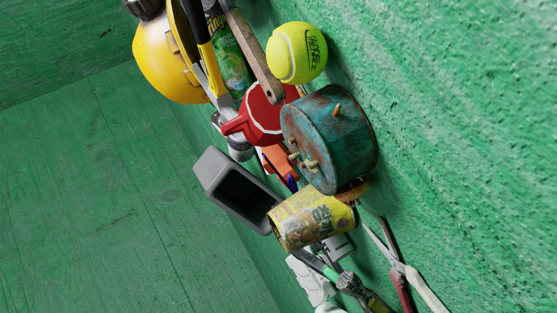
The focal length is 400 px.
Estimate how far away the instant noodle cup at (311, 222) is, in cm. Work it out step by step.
Edge pixels: (275, 235), (352, 208)
True span ≈ 12.2 cm
Span in pixels = √((352 − 275)² + (235 − 208)²) = 82 px
Depth = focal length × true span / span in pixels = 400 × 12.2 / 82 = 59.5 cm
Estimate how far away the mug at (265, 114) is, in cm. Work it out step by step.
Edge pixels: (284, 83), (259, 146)
True span ≈ 9.6 cm
Span in pixels = √((284 − 259)² + (146 − 83)²) = 68 px
Depth = focal length × true span / span in pixels = 400 × 9.6 / 68 = 56.5 cm
